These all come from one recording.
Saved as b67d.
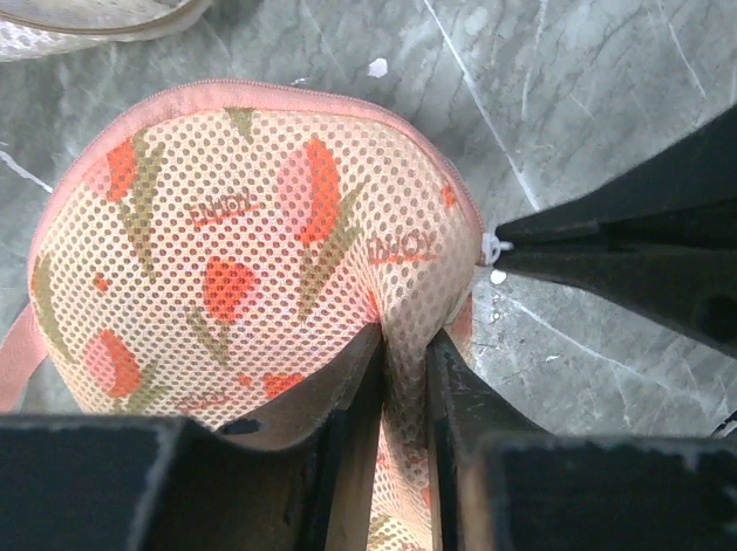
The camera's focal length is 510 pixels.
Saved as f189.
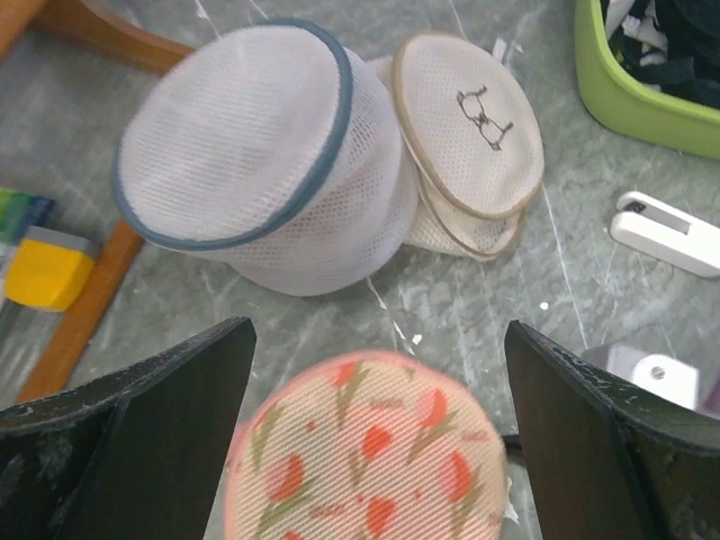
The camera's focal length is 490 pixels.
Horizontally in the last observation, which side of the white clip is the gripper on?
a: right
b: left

b

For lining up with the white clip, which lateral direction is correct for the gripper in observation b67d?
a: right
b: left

a

